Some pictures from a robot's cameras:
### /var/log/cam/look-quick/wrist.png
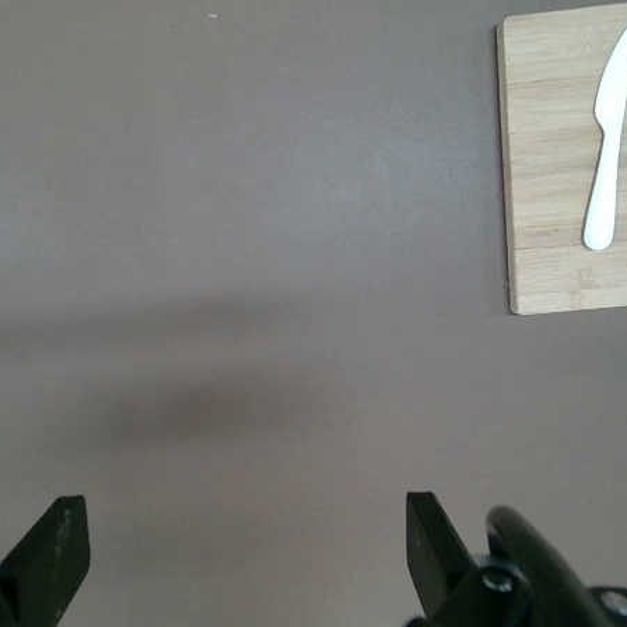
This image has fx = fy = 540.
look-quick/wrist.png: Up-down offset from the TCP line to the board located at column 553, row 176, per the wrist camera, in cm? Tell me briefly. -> Around 13.0cm up, I think.
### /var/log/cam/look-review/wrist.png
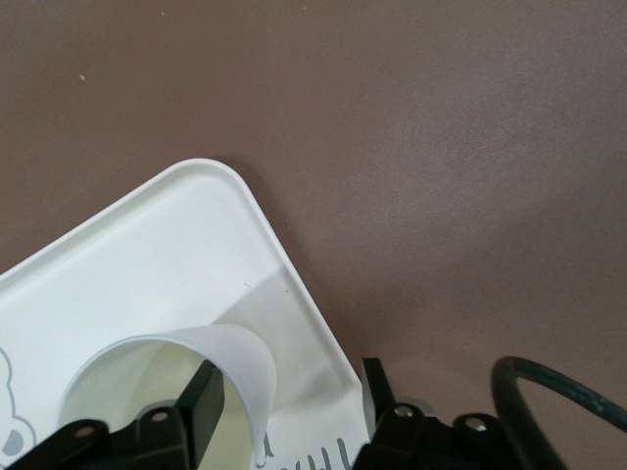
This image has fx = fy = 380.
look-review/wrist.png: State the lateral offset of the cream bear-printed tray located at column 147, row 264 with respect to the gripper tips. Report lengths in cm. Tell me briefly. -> About 8.9cm to the left.
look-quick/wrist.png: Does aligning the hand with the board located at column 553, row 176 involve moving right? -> yes
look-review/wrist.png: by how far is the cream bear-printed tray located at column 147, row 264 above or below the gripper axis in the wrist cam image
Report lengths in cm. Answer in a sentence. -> Move 3.6cm up.
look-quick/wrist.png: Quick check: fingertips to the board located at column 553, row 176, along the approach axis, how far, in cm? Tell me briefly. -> Approx. 28.6cm.
